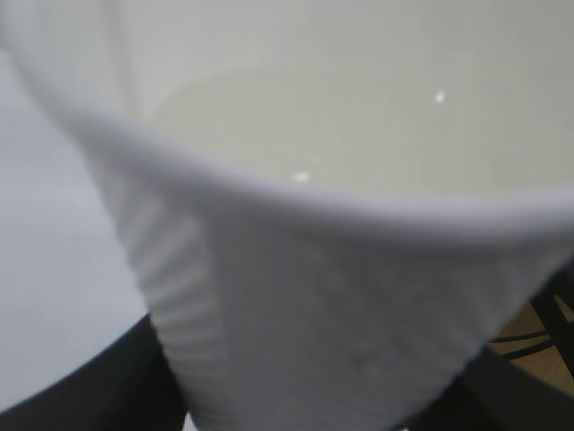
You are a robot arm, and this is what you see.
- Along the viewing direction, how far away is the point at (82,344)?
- Approx. 25.2 cm
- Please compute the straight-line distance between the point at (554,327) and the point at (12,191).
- Approx. 40.2 cm
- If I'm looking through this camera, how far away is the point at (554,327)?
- Approx. 28.7 cm
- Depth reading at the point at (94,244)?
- Approx. 31.2 cm
